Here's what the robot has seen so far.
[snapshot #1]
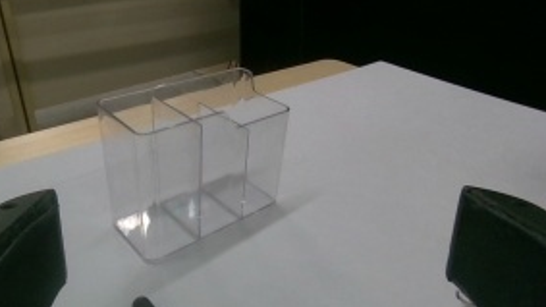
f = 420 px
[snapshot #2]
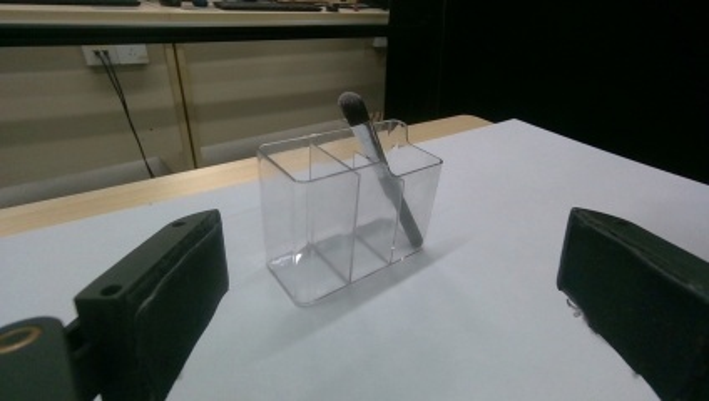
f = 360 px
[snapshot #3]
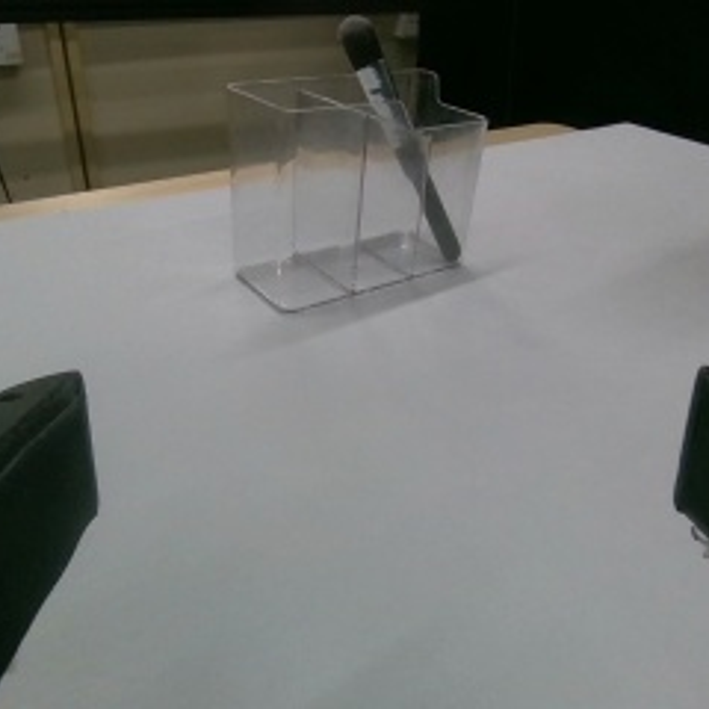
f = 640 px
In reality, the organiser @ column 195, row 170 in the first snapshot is 0.135 m wide.
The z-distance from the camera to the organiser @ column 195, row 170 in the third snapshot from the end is 0.273 m.
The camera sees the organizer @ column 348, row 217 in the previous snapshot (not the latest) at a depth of 0.238 m.
